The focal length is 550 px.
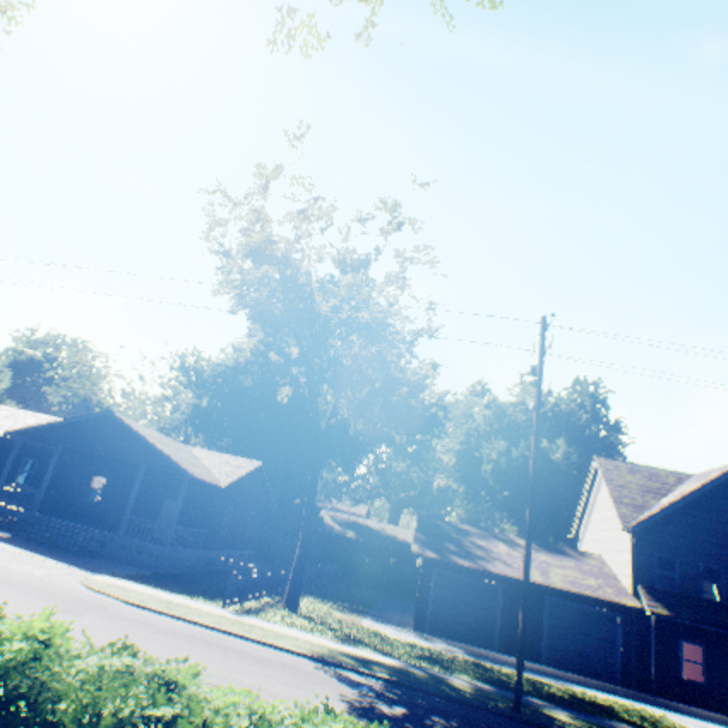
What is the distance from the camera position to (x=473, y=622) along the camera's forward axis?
2970cm

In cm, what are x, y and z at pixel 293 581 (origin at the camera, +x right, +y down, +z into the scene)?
(-328, 942, 2566)

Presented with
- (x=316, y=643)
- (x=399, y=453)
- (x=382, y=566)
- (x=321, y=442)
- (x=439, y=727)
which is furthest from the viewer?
(x=399, y=453)

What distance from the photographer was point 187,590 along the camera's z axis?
2384 centimetres

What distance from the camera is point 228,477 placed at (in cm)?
3312

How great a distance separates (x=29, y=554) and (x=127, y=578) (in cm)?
413

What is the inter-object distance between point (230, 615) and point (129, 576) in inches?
242

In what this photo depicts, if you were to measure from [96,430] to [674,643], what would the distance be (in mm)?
30135

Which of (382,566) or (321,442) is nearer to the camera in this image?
(321,442)

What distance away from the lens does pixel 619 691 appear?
26831 millimetres

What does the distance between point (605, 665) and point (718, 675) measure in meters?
4.80

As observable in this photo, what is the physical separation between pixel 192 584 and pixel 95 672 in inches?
853

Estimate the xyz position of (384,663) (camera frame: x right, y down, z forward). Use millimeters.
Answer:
(509, 9245, 18790)

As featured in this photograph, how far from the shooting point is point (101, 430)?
29.0 m

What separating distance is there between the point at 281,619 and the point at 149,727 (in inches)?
734

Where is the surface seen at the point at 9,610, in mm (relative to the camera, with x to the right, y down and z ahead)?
(-8742, 5928, 13709)

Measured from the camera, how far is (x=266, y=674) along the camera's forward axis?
14336 mm

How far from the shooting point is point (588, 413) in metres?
74.1

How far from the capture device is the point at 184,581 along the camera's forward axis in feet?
84.0

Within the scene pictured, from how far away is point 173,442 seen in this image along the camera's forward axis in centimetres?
3446

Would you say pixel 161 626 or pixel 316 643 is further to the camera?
pixel 316 643

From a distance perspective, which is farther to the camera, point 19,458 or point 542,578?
point 19,458

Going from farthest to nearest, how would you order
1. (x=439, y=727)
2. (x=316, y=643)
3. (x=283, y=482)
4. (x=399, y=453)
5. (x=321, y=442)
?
1. (x=399, y=453)
2. (x=283, y=482)
3. (x=321, y=442)
4. (x=316, y=643)
5. (x=439, y=727)
